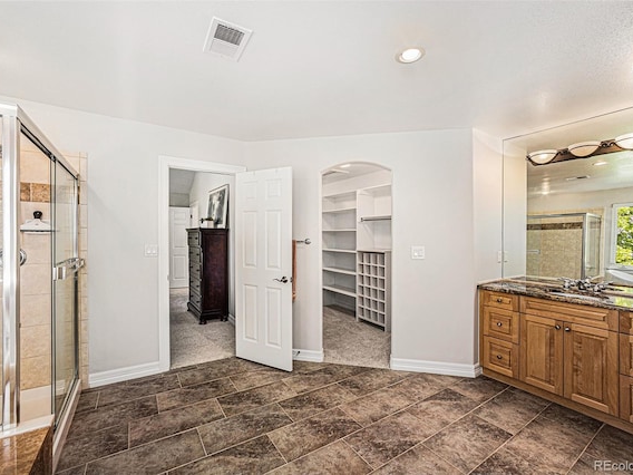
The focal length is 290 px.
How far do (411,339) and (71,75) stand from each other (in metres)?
3.68

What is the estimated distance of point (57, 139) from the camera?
8.25ft

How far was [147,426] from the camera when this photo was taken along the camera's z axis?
6.73 ft

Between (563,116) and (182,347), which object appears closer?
(563,116)

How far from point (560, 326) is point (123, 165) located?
162 inches

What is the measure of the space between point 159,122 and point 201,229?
1.97 metres

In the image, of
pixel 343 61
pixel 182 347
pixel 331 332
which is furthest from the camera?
pixel 331 332

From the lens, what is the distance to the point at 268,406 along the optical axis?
2331mm

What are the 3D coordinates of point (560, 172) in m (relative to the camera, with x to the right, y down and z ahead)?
(2.49, -0.67, 3.05)

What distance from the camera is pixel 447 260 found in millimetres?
3011

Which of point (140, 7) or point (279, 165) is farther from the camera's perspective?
point (279, 165)

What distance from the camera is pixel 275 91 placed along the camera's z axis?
89.3 inches

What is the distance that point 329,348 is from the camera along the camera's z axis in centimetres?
363

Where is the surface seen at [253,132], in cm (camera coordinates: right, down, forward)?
(-68, -113, 313)

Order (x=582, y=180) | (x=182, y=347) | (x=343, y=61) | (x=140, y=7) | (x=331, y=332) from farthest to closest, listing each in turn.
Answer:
(x=331, y=332) → (x=182, y=347) → (x=582, y=180) → (x=343, y=61) → (x=140, y=7)

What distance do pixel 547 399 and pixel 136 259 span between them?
391cm

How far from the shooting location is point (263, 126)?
2.97 meters

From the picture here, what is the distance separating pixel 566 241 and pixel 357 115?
238 cm

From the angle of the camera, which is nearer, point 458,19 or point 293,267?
point 458,19

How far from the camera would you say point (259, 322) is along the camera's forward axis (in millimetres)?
3148

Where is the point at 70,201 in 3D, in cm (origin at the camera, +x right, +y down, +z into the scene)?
(-203, -30, 236)

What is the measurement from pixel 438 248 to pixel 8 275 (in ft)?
10.4

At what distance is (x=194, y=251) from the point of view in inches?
196
